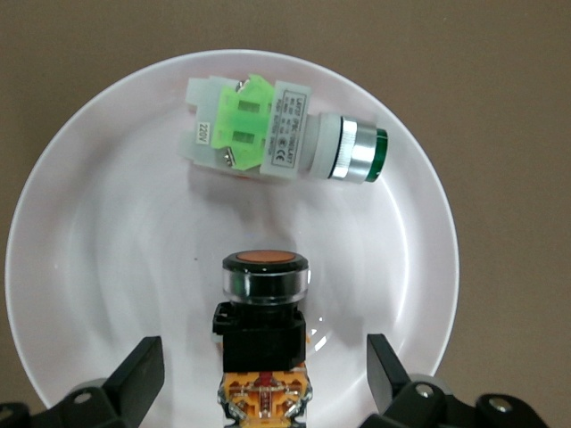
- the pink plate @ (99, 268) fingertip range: 82 millimetres.
